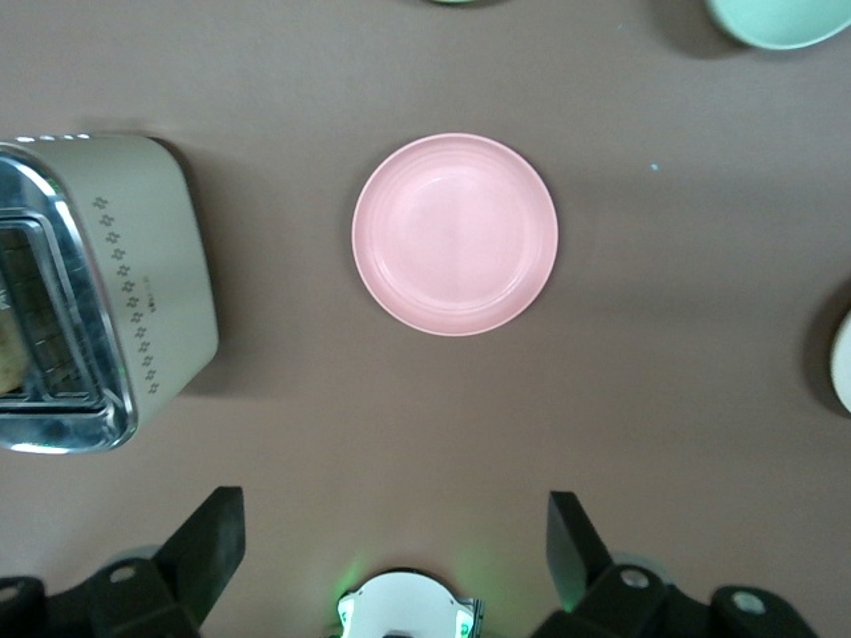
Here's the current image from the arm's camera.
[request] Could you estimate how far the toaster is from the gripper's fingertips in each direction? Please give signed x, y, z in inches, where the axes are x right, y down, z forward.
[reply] [-9.2, -2.7, 8.8]
